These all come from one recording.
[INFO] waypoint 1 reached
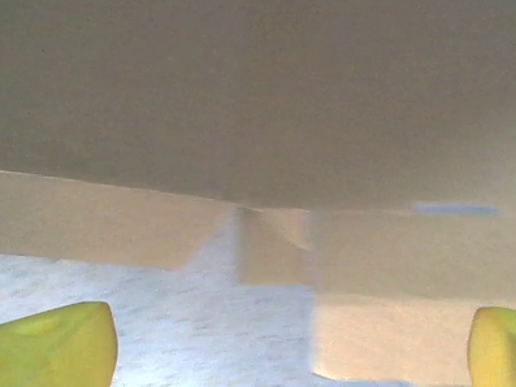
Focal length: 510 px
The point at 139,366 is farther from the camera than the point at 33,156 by 7.5 centimetres.
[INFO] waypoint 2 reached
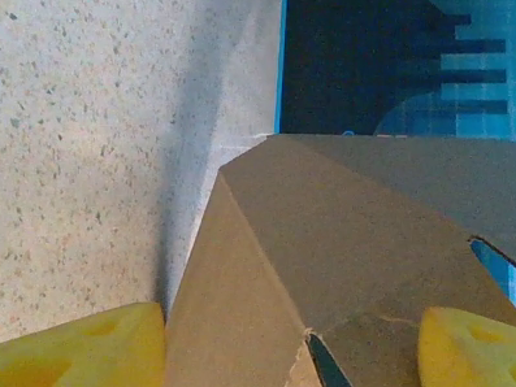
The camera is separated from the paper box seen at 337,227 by 15.1 centimetres.
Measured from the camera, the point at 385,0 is 69.4 centimetres away.
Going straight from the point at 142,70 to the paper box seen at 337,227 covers 18.2 centimetres.
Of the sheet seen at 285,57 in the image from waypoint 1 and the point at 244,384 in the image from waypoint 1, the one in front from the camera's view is the sheet seen at 285,57 in the image from waypoint 1.
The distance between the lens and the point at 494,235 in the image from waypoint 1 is 23.9 centimetres.
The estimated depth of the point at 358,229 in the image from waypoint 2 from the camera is 14.8 centimetres.
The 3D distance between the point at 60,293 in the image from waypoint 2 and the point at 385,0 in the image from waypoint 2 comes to 62.6 centimetres.
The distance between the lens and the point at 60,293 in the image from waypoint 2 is 22.6 centimetres.
